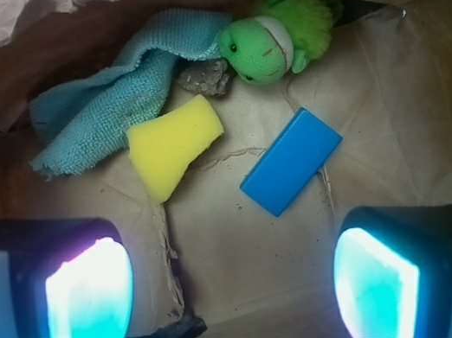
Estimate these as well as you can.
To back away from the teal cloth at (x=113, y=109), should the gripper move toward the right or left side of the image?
right
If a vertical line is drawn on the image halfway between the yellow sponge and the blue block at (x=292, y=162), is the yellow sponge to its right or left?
left
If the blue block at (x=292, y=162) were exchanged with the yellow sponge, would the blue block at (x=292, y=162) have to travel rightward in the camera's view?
no
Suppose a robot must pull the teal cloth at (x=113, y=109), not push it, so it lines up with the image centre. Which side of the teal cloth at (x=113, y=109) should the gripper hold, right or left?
right
